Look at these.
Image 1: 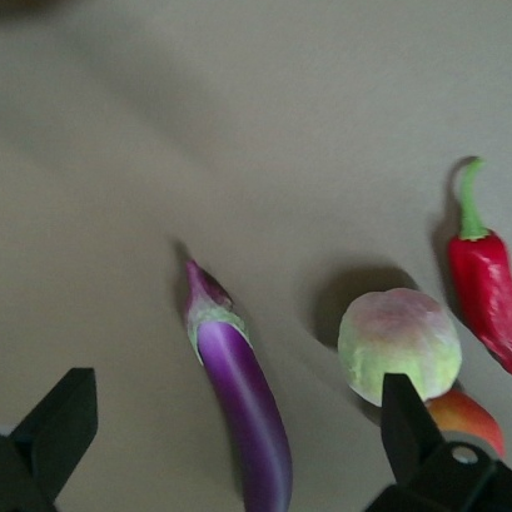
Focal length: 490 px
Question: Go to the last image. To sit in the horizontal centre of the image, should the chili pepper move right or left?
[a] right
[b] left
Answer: [b]

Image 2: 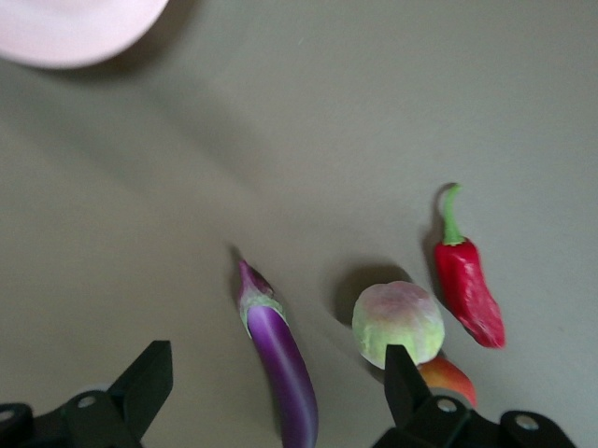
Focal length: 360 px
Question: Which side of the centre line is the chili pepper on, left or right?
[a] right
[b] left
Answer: [a]

